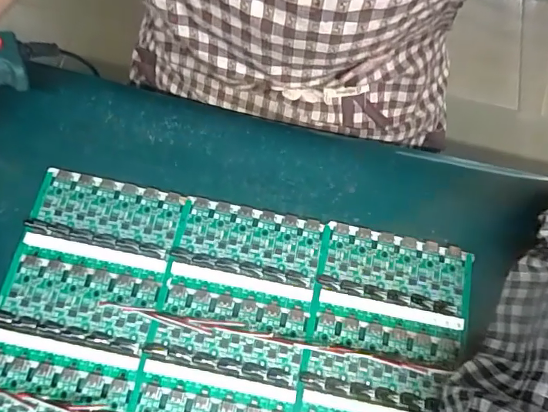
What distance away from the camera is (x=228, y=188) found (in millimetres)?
326

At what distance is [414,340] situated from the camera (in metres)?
0.297

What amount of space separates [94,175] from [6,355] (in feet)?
0.426

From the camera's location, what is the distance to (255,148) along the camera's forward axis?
33.4cm

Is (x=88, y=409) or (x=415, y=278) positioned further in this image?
(x=415, y=278)

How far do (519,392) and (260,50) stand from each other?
24.3cm

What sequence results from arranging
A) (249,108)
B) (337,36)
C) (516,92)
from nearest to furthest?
(337,36) < (249,108) < (516,92)

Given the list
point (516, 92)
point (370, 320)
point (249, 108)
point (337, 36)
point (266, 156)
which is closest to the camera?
point (337, 36)

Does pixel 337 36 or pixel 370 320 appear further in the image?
pixel 370 320

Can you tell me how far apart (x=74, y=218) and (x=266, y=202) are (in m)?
0.135

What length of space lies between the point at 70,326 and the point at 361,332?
191 mm

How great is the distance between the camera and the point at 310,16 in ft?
0.803

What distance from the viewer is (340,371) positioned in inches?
11.35

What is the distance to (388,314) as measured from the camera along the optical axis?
29.9cm

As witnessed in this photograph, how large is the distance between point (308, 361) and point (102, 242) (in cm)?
16.0

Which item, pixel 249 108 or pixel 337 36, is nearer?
pixel 337 36

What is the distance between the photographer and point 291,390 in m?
0.280

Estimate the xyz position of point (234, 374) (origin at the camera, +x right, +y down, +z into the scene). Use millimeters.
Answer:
(-25, 107, 282)

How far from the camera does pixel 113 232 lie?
309mm

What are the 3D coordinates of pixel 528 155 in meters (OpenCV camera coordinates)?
(0.648, -0.128, 1.130)

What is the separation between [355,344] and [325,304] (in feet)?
0.105

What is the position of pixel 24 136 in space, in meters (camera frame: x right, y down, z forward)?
(-0.185, -0.051, 0.331)

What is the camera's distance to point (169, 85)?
41.7cm
